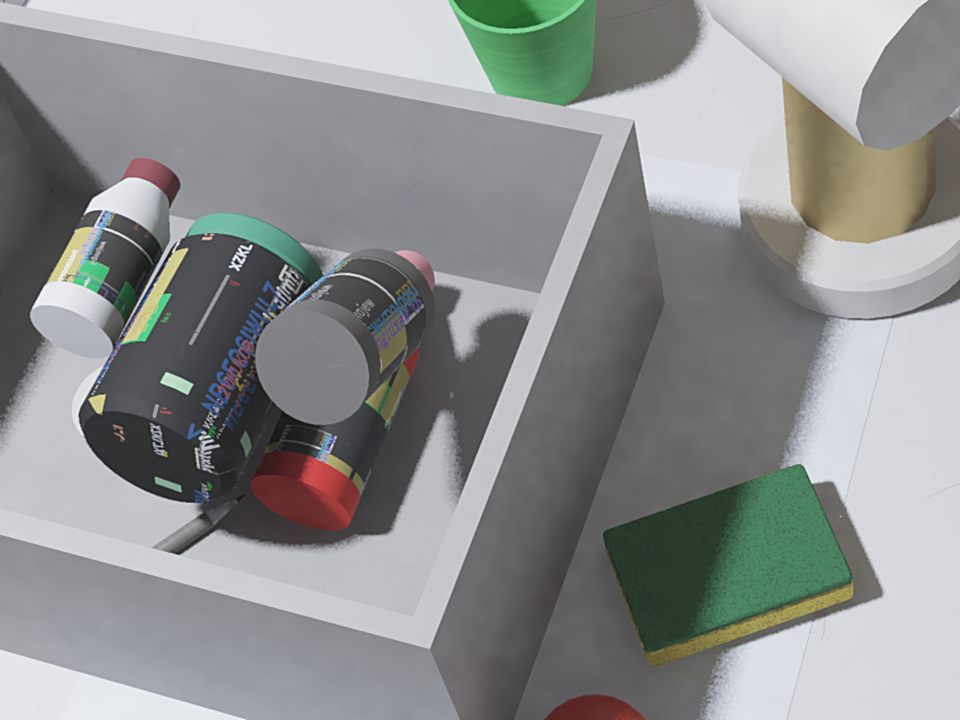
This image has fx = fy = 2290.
the sponge z distance from camera - 117.3 cm.
width (the sponge) - 7.5 cm.
the jar width - 8.0 cm.
the bottle at [347, 334] span across - 5.9 cm.
Euclidean the sponge at [728, 564]–the bottle at [347, 334] - 23.4 cm.
the jar length - 15.4 cm.
